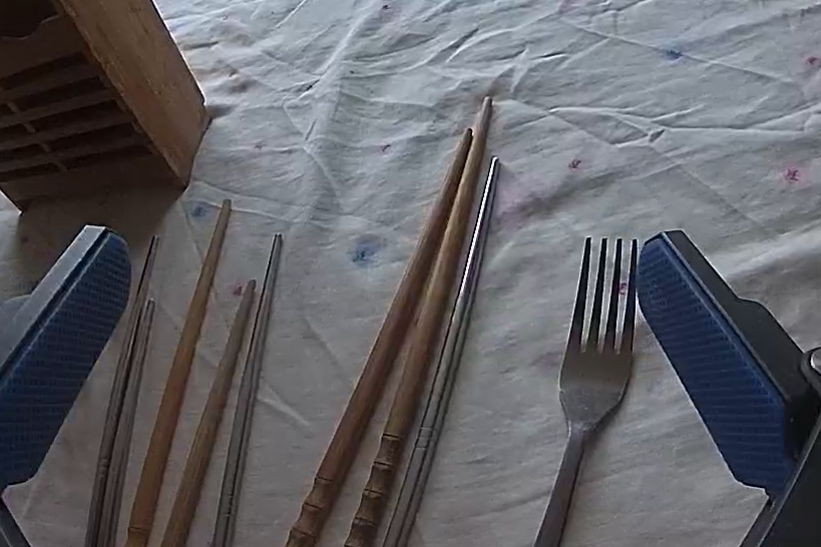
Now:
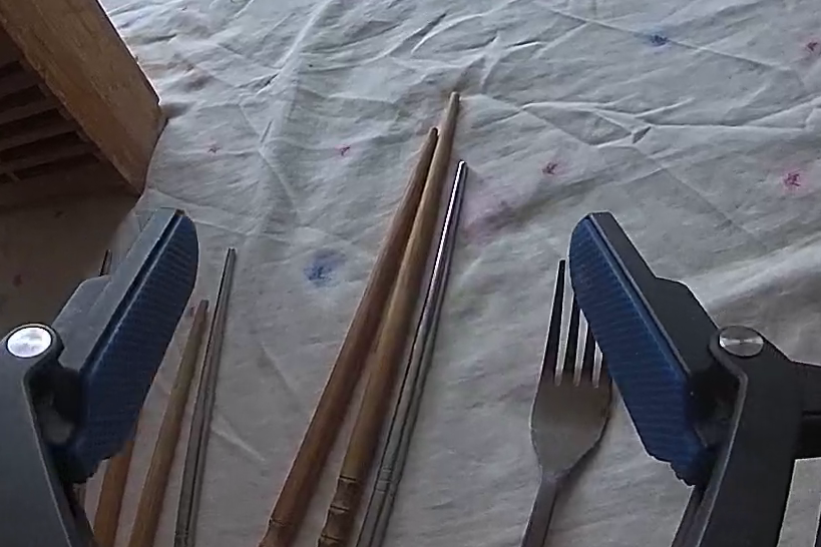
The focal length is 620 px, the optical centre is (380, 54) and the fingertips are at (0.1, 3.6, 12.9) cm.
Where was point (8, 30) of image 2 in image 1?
[76, 23]
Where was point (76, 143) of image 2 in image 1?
[129, 135]
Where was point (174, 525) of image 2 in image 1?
[219, 488]
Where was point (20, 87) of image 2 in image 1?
[79, 78]
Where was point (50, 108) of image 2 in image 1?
[108, 100]
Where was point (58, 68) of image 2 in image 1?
[118, 62]
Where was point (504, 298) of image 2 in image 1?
[534, 276]
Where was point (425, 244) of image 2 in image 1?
[461, 231]
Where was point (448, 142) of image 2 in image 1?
[482, 141]
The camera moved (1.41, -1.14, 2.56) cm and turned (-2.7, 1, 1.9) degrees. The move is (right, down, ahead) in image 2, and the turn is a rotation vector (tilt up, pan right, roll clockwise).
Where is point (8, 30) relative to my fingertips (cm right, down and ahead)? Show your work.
Same point in image 1: (76, 23)
Lens distortion: too large to triangulate
Estimated depth ≈ 23.0 cm
Right of the camera ≈ -15.9 cm
Down from the camera ≈ -1.0 cm
Offset = (right, down, depth) − fingertips = (-15.9, -1.0, 23.0) − (0.1, 3.6, 12.9) = (-16.0, -4.6, 10.1) cm
Between the fingers? no
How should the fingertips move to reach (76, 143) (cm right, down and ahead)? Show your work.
Same point in image 1: (129, 135)
Lens distortion: too large to triangulate
Estimated depth ≈ 27.3 cm
Right of the camera ≈ -14.8 cm
Down from the camera ≈ 4.4 cm
Offset = (right, down, depth) − fingertips = (-14.8, 4.4, 27.3) − (0.1, 3.6, 12.9) = (-14.9, 0.8, 14.4) cm
Between the fingers? no
